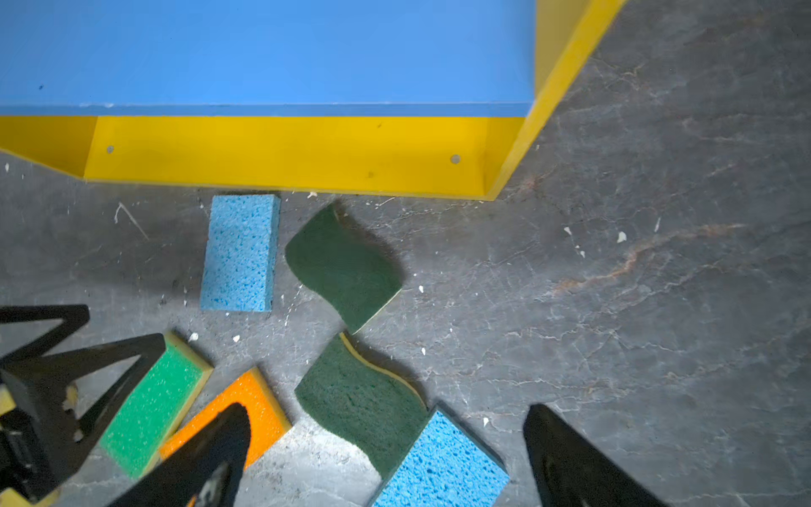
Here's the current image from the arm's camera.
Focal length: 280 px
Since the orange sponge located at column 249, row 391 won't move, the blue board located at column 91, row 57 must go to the right in the image to meet it.
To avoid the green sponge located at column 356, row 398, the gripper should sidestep right.
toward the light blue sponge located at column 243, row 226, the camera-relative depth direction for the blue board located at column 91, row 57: farther
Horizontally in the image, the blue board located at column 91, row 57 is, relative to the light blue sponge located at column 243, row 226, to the left.
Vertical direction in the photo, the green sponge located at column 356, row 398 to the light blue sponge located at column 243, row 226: up.
